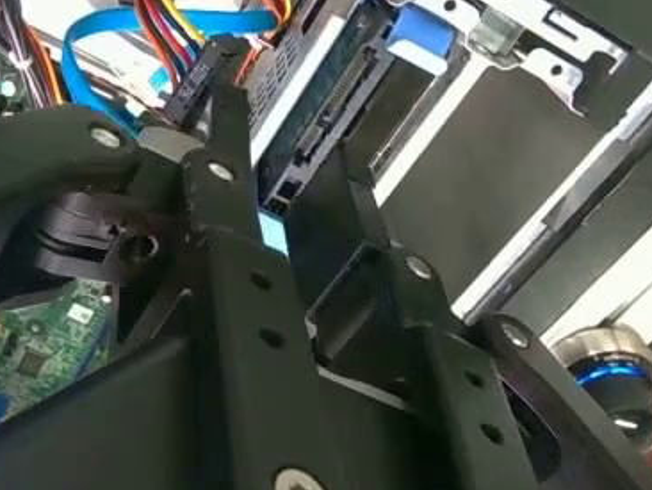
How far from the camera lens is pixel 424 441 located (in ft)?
0.295

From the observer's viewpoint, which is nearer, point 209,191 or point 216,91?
point 209,191

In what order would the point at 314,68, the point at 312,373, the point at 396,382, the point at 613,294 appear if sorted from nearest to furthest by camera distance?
the point at 312,373
the point at 396,382
the point at 314,68
the point at 613,294

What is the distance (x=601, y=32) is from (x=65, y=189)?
142 mm

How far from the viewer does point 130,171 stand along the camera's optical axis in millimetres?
106

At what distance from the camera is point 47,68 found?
27.0cm

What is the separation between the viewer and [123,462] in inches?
2.63

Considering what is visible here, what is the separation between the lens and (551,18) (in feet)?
0.584

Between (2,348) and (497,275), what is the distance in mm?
322

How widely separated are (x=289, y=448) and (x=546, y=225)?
0.533 feet

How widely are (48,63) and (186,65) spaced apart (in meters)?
0.133

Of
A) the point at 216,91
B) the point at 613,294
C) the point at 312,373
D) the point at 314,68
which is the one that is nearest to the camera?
the point at 312,373

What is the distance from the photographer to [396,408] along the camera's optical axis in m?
0.095

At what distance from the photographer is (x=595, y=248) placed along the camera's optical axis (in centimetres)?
21.4

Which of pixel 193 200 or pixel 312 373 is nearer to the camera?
pixel 312 373

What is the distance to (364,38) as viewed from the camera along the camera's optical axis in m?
0.198

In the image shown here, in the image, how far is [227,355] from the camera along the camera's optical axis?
7.6 centimetres

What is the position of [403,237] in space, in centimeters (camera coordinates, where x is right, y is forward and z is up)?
(3.4, 33.0, 0.4)

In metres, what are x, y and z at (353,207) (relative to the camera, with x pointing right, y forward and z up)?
(0.005, 0.132, 0.007)

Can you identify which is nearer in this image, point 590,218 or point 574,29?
point 574,29

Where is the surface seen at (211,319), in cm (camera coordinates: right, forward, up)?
(-1.3, 8.2, -0.9)

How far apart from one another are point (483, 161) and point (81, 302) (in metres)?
0.244

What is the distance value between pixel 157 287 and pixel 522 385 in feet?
0.192
